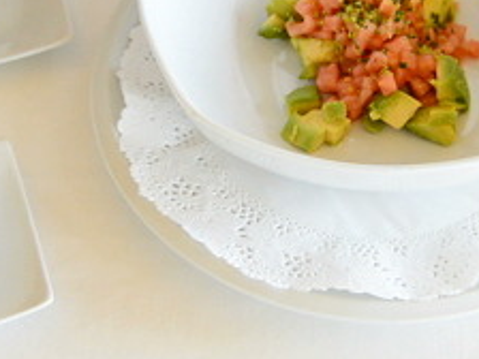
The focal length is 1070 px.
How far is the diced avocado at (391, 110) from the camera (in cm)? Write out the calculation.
Opposite edges: (369, 106), (421, 106)
True span ≈ 4.3 cm
Span in the image = 421 - 369 = 52 px
Depth = focal length · true span / span in the image = 1070 · 4.3 / 52 = 88.5 cm
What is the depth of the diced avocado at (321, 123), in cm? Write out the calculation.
Opposite edges: (284, 139), (349, 118)
True span ≈ 5.5 cm
Span in the image = √((349 - 284)² + (139 - 118)²) = 68 px
Depth = focal length · true span / span in the image = 1070 · 5.5 / 68 = 86.5 cm
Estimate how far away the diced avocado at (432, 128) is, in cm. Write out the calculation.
Opposite edges: (405, 126), (459, 125)
True span ≈ 4.5 cm
Span in the image = √((459 - 405)² + (126 - 125)²) = 54 px
Depth = focal length · true span / span in the image = 1070 · 4.5 / 54 = 89.2 cm
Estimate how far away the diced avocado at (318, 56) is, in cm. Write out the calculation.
Opposite edges: (293, 47), (338, 47)
True span ≈ 3.9 cm
Span in the image = 338 - 293 = 45 px
Depth = focal length · true span / span in the image = 1070 · 3.9 / 45 = 92.7 cm
